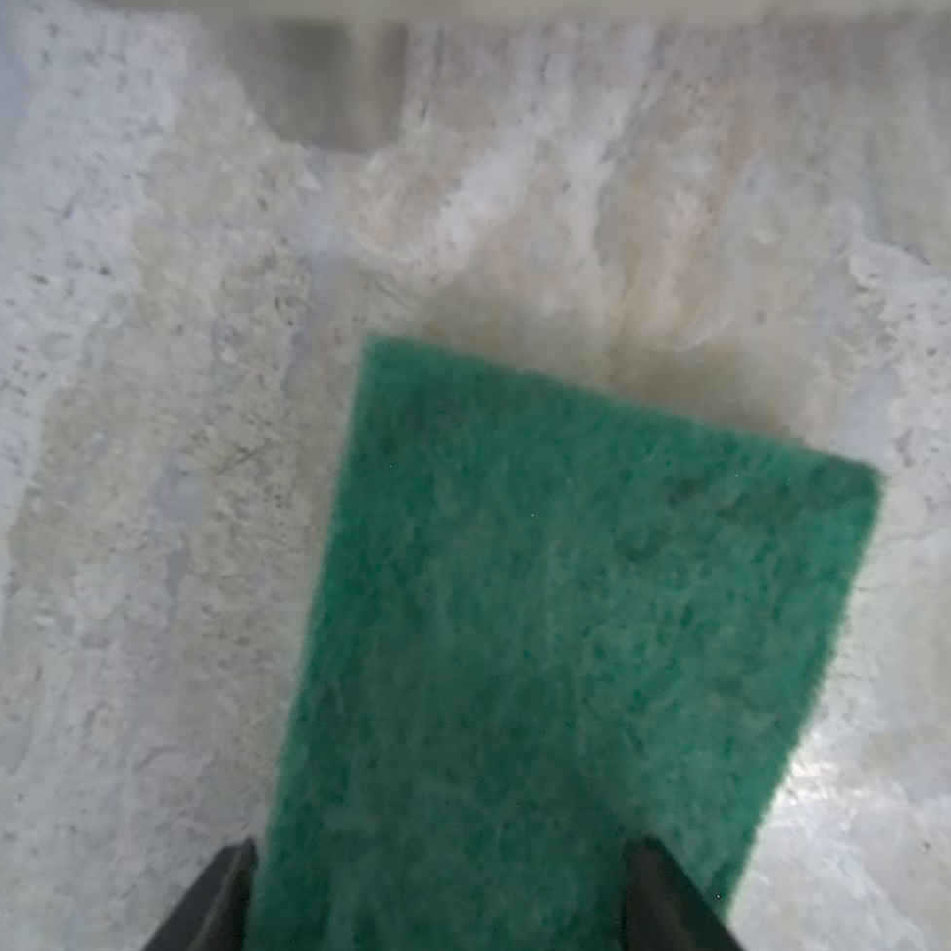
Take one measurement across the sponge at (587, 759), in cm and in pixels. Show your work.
Actual size ≈ 6.3 cm
Opposite edges: (297, 700), (768, 797)
Apparent size = √((768 - 297)² + (797 - 700)²) = 481 px
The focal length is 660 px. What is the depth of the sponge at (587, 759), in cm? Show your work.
Distance from the camera = focal length · actual size / apparent size = 660 · 6.3 / 481 = 8.6 cm
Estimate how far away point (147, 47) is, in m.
0.090
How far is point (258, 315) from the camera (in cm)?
9.5
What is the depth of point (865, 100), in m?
0.098
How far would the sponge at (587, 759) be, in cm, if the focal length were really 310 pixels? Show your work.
Distance from the camera = focal length · actual size / apparent size = 310 · 6.3 / 481 = 4.1 cm
